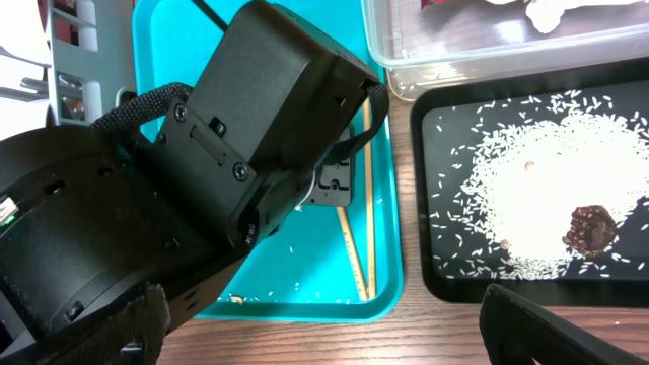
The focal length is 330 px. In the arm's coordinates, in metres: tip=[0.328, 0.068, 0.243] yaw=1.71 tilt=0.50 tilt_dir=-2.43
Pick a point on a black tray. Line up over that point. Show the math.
Black tray: at (616, 80)
Spot straight below the gripper: (390, 214)
Error right in the picture: about 0.183 m
Error up in the picture: about 0.119 m
Picture right, in the arm's axes = (cos(yaw), sin(yaw)) = (cos(1.71), sin(1.71)) = (-0.139, 0.990)
Picture up, in the arm's axes = (-sin(yaw), cos(yaw)) = (-0.990, -0.139)
Move = error right * picture right + error up * picture up = 0.183 * (-0.139, 0.990) + 0.119 * (-0.990, -0.139) = (-0.143, 0.165) m
New position = tip + move = (0.328, 0.068) + (-0.143, 0.165) = (0.185, 0.233) m
Length of the move = sqrt((-0.143)^2 + 0.165^2) = 0.218 m
Lined up to begin with (within 0.02 m)? 0.218 >= 0.02, so no
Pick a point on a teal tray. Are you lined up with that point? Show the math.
Teal tray: at (176, 37)
Spot straight below the gripper: (390, 214)
Error right in the picture: about -0.263 m
Error up in the picture: about 0.207 m
Picture right, in the arm's axes = (cos(yaw), sin(yaw)) = (cos(1.71), sin(1.71)) = (-0.139, 0.990)
Picture up, in the arm's axes = (-sin(yaw), cos(yaw)) = (-0.990, -0.139)
Move = error right * picture right + error up * picture up = -0.263 * (-0.139, 0.990) + 0.207 * (-0.990, -0.139) = (-0.168, -0.289) m
New position = tip + move = (0.328, 0.068) + (-0.168, -0.289) = (0.160, -0.221) m
Length of the move = sqrt((-0.168)^2 + (-0.289)^2) = 0.334 m
Lined up (within 0.02 m)? 0.334 >= 0.02, so no
